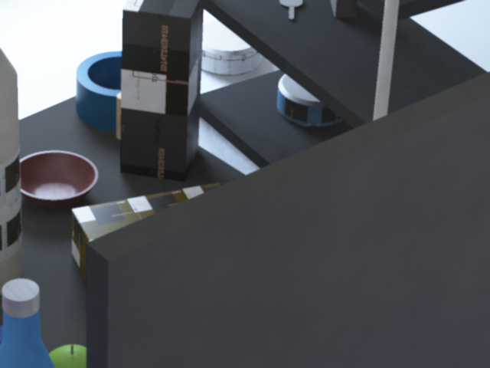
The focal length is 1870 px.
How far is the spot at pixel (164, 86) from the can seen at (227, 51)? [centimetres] 25
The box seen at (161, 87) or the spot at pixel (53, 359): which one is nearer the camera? spot at pixel (53, 359)
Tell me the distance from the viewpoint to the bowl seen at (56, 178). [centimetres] 205
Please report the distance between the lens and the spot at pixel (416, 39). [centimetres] 203
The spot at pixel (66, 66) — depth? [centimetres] 226
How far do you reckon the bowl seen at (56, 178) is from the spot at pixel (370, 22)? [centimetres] 39
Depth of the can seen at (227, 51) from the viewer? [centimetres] 224
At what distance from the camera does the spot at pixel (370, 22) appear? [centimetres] 206
